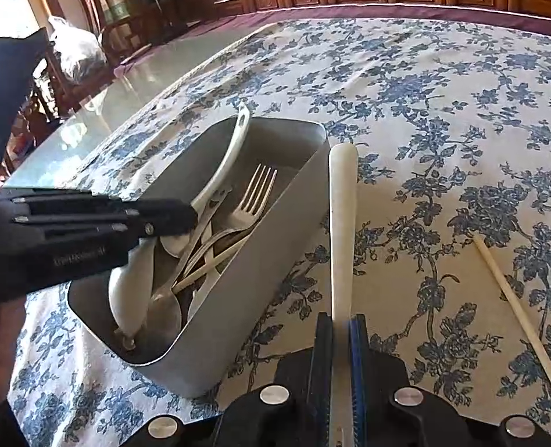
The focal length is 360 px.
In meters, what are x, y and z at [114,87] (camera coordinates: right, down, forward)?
(-0.436, -0.353, 0.828)

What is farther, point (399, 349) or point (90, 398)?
point (90, 398)

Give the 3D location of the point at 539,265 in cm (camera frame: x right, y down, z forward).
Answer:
(16.6, 2.6, 18.2)

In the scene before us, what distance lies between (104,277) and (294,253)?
0.478 feet

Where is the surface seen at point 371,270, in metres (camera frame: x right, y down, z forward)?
(0.062, 0.031, 0.224)

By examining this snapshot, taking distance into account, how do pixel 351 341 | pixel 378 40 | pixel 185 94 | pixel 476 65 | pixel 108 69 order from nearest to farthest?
pixel 351 341 → pixel 476 65 → pixel 378 40 → pixel 185 94 → pixel 108 69

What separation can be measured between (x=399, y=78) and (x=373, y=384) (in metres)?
0.403

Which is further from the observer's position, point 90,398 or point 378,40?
point 378,40

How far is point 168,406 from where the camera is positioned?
20.1 centimetres

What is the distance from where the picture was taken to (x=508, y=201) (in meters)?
0.223

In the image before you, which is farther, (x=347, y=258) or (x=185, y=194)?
(x=185, y=194)

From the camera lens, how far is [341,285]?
0.421ft

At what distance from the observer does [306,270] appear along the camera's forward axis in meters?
0.241

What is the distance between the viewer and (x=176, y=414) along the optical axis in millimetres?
197

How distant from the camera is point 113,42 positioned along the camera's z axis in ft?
5.038

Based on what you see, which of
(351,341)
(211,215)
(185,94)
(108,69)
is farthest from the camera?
(108,69)

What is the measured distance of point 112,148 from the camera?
0.509 m

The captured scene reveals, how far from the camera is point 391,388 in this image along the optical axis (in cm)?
8.0

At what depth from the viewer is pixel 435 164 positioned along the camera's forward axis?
0.274 m

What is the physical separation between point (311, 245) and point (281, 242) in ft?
0.118

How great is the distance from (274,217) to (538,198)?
0.645 ft

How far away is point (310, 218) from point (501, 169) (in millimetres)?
163

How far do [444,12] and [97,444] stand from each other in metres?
1.242
